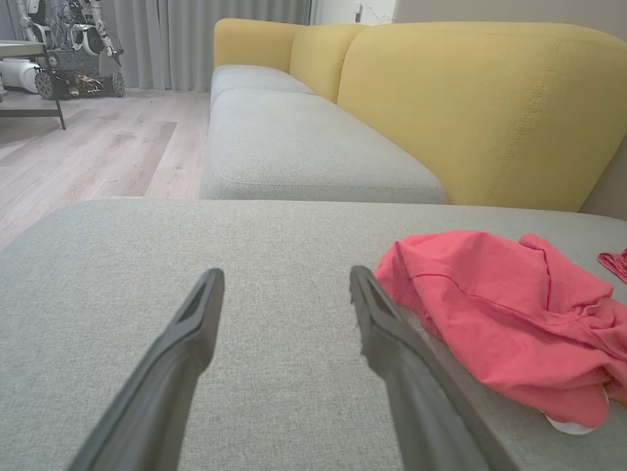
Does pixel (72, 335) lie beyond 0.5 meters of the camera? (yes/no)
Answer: no
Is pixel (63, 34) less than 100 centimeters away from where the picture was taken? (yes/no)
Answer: no
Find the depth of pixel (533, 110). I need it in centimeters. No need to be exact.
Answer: The range from the camera to pixel (533, 110) is 66 centimeters.
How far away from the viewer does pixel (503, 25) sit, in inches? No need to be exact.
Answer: Seen from the camera, pixel (503, 25) lies at a depth of 31 inches.
